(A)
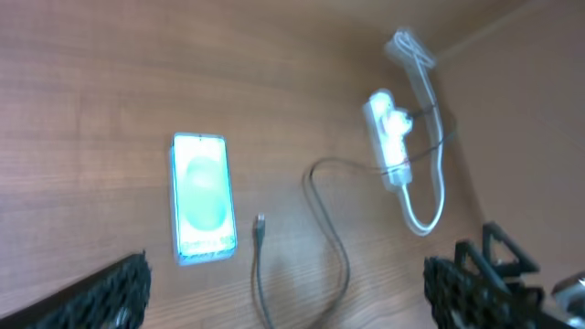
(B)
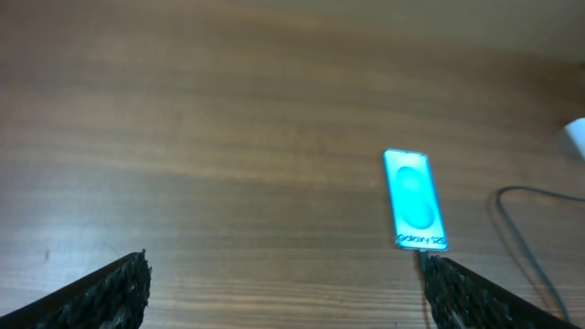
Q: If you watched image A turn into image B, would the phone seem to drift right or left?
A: right
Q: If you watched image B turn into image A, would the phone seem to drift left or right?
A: left
